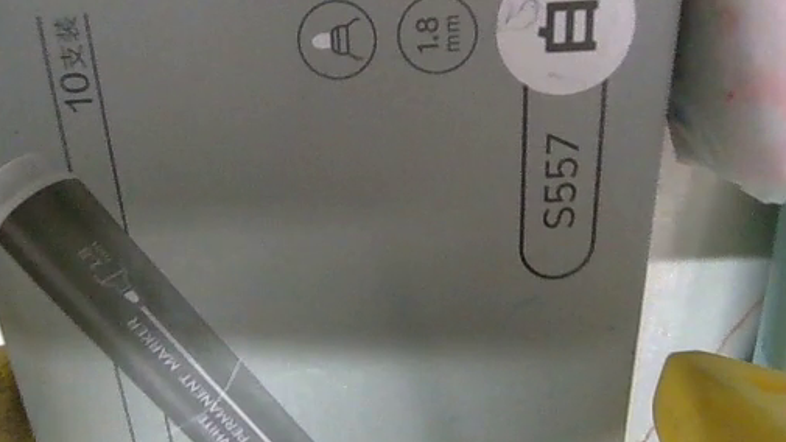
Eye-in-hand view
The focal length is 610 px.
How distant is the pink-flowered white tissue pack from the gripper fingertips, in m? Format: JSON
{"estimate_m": 0.065}

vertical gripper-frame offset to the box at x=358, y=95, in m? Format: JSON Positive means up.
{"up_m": 0.049}

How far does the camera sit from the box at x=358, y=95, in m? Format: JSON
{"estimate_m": 0.066}

